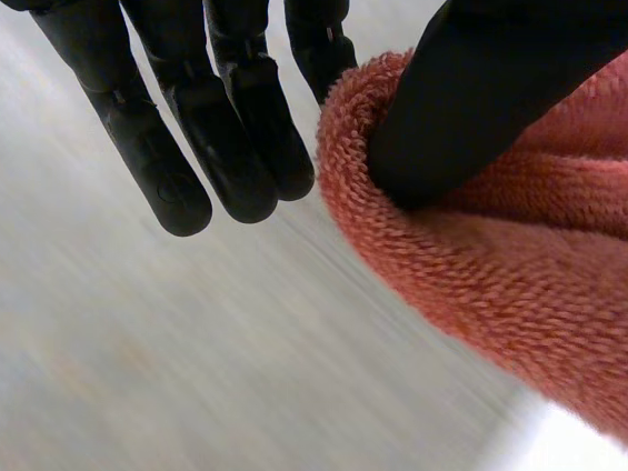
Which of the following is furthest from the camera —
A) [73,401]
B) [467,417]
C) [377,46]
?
[377,46]

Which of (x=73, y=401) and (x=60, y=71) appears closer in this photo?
(x=73, y=401)

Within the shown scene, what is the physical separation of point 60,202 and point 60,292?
0.355 feet

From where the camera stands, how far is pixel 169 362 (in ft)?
1.59

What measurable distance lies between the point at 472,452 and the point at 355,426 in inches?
5.88

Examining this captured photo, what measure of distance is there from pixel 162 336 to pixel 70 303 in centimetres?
10.9

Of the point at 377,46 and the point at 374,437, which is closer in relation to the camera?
the point at 374,437

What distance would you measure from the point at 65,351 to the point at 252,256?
23.2 cm

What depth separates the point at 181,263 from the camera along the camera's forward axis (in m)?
0.52

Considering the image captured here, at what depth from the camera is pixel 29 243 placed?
488 millimetres

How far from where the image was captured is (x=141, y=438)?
1.511ft

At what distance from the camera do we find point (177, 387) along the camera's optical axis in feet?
1.58

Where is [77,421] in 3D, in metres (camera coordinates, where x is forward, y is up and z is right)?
(0.452, -0.196, -0.250)

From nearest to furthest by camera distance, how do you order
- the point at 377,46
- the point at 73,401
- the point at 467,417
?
1. the point at 73,401
2. the point at 467,417
3. the point at 377,46

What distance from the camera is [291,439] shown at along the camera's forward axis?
0.49 metres

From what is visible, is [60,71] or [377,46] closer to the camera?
[60,71]

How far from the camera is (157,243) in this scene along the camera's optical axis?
0.52 m

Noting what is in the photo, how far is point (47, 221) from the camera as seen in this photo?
0.50 m

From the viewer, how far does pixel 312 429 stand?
499mm

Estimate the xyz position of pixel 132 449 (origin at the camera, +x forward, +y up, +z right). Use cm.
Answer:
(45.6, -22.6, -19.2)

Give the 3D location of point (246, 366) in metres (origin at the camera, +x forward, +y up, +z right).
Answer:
(0.502, -0.150, -0.078)

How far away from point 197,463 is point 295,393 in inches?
5.00

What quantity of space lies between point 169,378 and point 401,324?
0.28m
